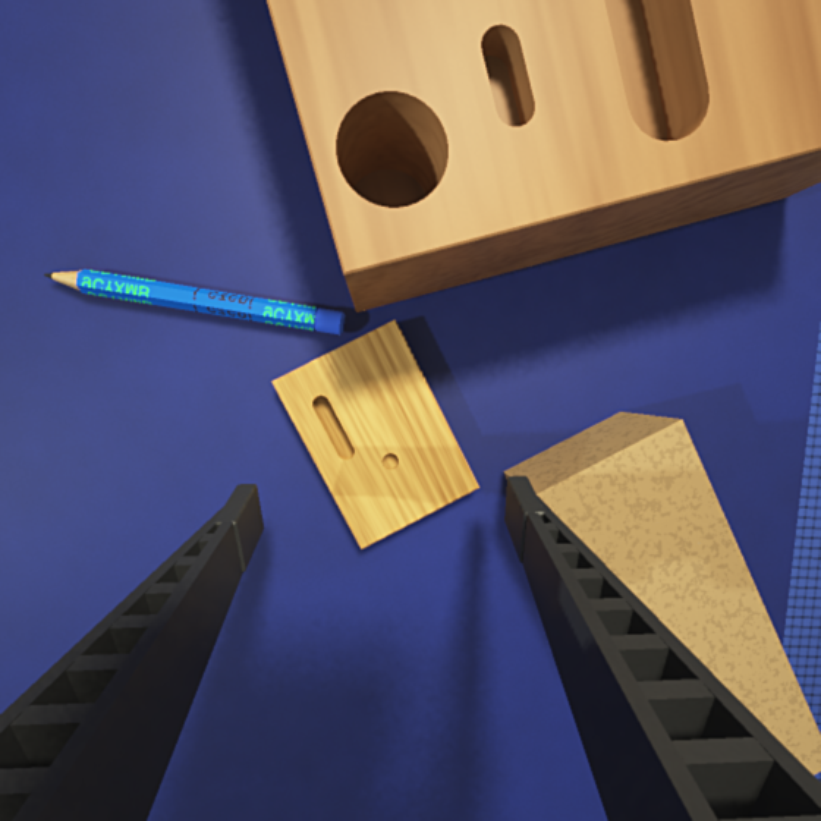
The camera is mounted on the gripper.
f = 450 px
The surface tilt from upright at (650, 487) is 90 degrees.
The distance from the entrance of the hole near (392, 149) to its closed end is 34mm.
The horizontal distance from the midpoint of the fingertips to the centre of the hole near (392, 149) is 81mm.
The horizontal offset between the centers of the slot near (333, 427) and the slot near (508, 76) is 89mm.
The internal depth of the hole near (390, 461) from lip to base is 3mm.
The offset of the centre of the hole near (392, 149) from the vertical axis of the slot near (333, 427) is 65mm.
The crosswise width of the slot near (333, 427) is 5mm.
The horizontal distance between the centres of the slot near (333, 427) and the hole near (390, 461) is 21mm.
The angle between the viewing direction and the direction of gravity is 5 degrees.
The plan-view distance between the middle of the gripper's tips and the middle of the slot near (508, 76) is 101mm.
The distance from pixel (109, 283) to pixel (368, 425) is 89mm.
